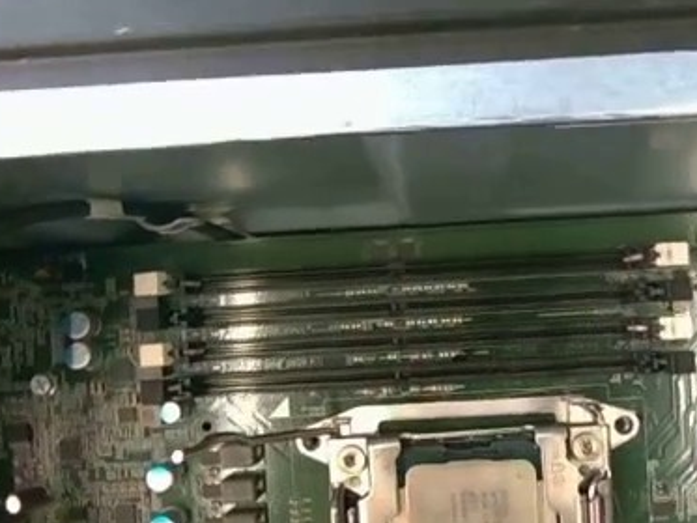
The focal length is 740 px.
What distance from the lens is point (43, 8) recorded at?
0.08 m

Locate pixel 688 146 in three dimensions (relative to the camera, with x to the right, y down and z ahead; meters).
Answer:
(0.065, -0.022, 0.138)

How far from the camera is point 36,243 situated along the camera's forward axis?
0.734 ft

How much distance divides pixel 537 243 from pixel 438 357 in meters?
0.04

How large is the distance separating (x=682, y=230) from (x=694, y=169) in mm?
63

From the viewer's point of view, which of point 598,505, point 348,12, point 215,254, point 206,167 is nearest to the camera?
point 348,12

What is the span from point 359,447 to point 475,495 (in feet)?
0.12

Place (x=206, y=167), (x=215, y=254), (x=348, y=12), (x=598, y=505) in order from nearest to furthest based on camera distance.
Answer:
(x=348, y=12) → (x=206, y=167) → (x=598, y=505) → (x=215, y=254)

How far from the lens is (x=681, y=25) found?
74 mm

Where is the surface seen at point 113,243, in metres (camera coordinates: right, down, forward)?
(-0.071, -0.005, 0.233)

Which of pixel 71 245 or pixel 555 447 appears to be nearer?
pixel 555 447

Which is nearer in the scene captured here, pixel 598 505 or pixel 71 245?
pixel 598 505

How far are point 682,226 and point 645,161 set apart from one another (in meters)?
0.07

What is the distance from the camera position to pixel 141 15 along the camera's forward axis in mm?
79

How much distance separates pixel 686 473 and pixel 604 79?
176mm

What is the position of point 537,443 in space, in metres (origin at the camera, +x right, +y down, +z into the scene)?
(0.055, 0.053, 0.209)

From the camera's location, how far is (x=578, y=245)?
0.711ft

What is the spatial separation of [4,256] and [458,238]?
0.457ft

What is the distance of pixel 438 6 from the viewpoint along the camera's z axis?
0.07 m

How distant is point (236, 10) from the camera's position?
0.255ft

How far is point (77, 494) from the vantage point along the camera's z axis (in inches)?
9.06

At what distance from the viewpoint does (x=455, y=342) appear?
219 millimetres

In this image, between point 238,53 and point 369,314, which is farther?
point 369,314
